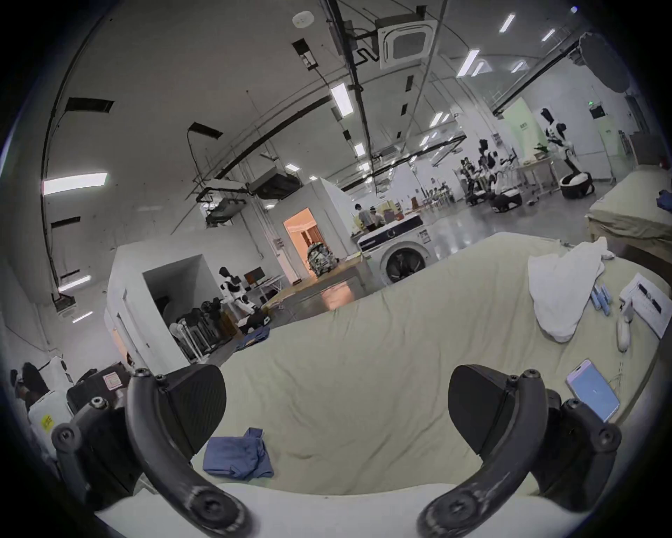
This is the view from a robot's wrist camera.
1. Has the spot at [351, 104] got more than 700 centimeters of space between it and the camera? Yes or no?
no
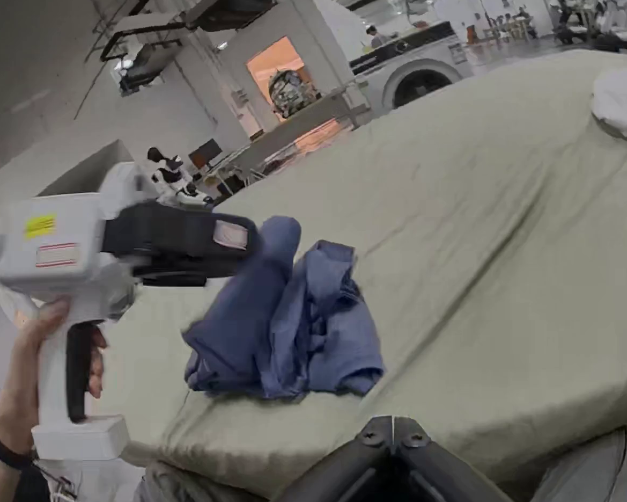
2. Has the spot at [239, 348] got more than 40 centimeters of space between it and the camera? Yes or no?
no
